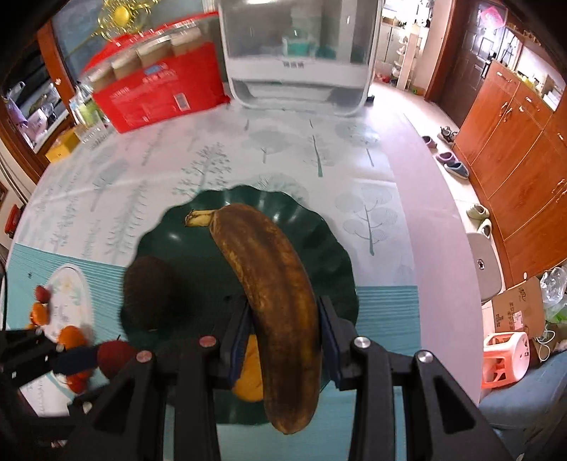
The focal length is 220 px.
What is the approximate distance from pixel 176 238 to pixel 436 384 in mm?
249

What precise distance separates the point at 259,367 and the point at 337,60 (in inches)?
15.56

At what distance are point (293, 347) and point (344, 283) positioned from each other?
0.108 metres

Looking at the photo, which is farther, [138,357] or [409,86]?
[409,86]

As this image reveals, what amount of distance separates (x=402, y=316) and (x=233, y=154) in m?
0.308

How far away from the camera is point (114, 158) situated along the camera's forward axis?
0.336m

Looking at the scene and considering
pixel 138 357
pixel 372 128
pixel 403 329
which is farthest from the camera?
pixel 372 128

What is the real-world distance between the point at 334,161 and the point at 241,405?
0.312 metres

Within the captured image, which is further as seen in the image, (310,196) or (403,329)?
(310,196)

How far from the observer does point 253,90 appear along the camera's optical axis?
345 millimetres

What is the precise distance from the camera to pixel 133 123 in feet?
1.191

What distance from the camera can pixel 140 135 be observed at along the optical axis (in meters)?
0.366

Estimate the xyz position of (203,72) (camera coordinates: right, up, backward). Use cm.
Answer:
(-14.7, 29.7, -30.7)

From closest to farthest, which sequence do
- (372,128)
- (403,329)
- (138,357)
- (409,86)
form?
(138,357)
(403,329)
(372,128)
(409,86)

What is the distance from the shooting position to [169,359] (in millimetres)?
66

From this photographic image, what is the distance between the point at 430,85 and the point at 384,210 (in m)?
3.029

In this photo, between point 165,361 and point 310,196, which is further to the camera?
point 310,196

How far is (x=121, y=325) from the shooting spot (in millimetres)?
161

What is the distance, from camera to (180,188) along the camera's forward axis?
27.8 cm

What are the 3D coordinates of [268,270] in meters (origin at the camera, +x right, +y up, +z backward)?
(-0.007, -0.019, -0.103)

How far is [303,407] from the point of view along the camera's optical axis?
88mm

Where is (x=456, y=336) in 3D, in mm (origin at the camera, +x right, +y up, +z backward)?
(203, -119, -170)

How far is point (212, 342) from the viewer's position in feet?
0.243
